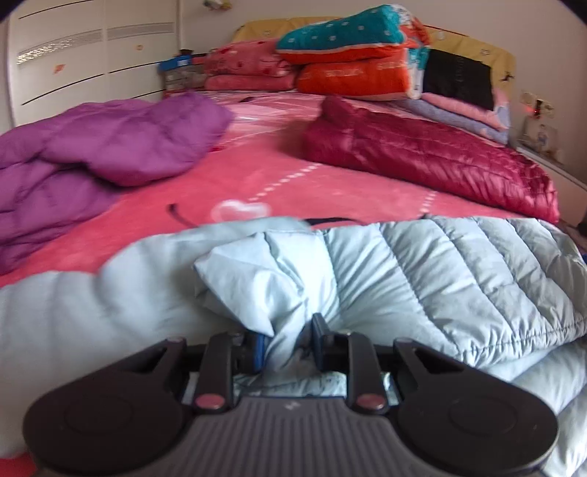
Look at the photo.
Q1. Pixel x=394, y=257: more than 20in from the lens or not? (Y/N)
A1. N

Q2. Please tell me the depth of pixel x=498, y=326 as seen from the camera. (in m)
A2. Roughly 0.133m

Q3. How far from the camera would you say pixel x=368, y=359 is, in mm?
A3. Roughly 80mm

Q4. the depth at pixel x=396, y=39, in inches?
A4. Roughly 30.2in

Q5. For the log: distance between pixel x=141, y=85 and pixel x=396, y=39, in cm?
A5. Roughly 218.0cm

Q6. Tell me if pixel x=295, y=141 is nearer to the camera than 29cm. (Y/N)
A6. N

